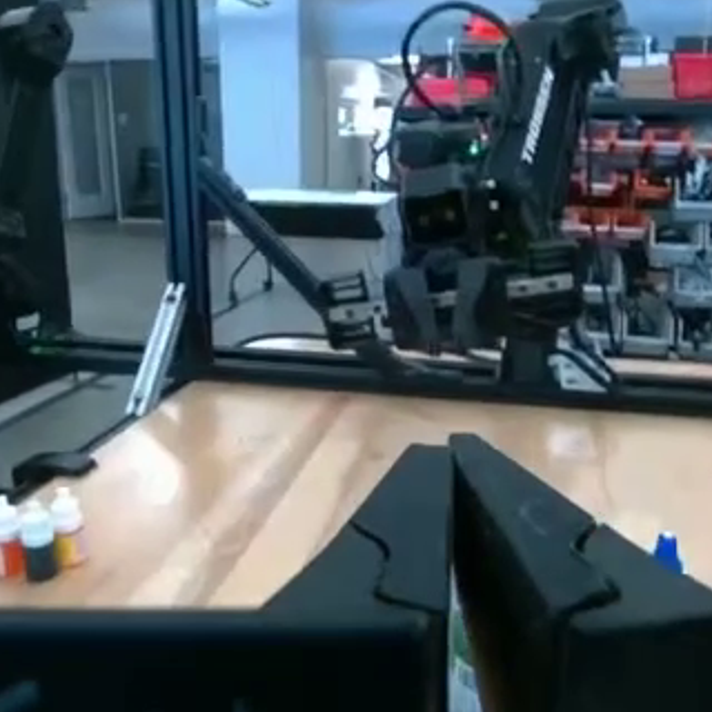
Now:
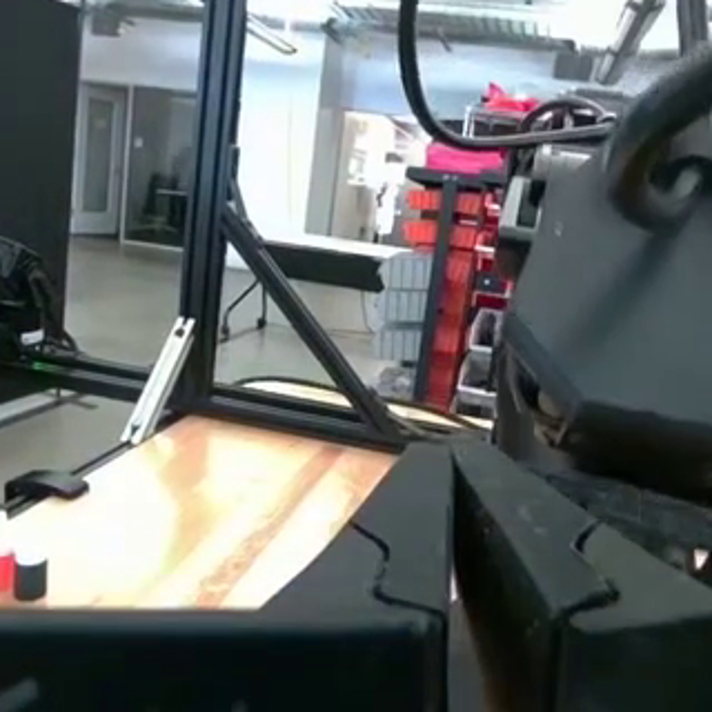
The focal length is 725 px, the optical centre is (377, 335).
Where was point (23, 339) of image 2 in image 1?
[17, 324]
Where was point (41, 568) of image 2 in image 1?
[49, 549]
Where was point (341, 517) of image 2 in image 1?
[352, 470]
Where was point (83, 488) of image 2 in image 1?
[90, 464]
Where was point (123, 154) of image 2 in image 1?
[108, 132]
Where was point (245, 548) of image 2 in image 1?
[258, 506]
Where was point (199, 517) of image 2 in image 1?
[209, 480]
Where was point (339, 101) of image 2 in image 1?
[319, 50]
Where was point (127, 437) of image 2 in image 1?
[132, 409]
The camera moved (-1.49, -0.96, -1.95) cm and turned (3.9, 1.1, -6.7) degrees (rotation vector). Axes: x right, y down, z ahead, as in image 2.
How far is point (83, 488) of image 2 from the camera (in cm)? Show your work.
In image 1: (90, 464)
Lens distortion: small
With the camera's turn undone = (90, 464) rotated by (-3.9, -1.1, 6.7) degrees = (54, 481)
Disparity in x = 54 - 83 = -29 px
Pixels from centre = 54 - 377 = -323 px
Depth = (focal length · move right - pixels from centre · move ahead) / disparity = (725 · (-1.49) - (-323) · (-1.95)) / (-29) = (-1080.25 - 629.85) / (-29) = -1710.1 / (-29) = 59.0 cm
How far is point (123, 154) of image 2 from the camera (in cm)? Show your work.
In image 1: (108, 132)
Lens distortion: small
With the camera's turn undone = (108, 132) rotated by (-3.9, -1.1, 6.7) degrees = (120, 153)
Disparity in x = 120 - 123 = -3 px, too small to triangulate
Depth by eye ≈ 476.4 cm
